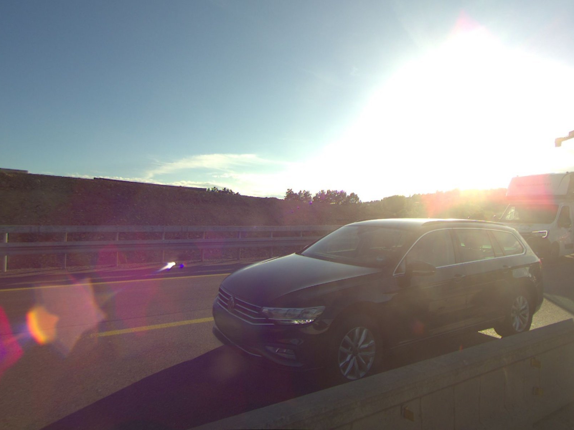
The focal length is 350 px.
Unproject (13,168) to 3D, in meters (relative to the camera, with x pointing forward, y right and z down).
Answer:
(17.38, -13.96, -2.25)

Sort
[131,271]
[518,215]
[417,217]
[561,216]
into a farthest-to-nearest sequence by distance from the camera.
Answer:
[417,217] > [518,215] > [561,216] > [131,271]

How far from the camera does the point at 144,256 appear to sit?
1480 cm

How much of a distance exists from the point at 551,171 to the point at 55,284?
1778cm

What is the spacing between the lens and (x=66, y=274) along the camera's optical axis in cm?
831

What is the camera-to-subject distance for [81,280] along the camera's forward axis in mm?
7500

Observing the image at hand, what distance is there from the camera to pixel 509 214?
1505cm

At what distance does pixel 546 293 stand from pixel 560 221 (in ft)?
34.3

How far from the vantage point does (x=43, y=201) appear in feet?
50.2

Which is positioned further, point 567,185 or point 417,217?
point 417,217

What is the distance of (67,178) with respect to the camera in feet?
57.7

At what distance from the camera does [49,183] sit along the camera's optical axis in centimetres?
1660

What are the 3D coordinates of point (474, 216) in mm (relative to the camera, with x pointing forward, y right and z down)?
(34043, 17532, 186)

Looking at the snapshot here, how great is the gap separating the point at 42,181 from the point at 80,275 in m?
11.1

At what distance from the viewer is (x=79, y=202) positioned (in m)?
16.1

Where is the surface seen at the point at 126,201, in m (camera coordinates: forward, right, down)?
(17.47, -8.10, -0.66)

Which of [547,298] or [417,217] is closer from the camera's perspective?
[547,298]

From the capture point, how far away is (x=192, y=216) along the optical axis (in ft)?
60.7

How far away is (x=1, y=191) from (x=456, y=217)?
33.4 meters

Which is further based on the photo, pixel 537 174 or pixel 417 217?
pixel 417 217

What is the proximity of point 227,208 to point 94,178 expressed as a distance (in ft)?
23.9

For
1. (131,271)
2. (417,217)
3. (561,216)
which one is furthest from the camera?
(417,217)

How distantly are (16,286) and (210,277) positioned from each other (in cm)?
388
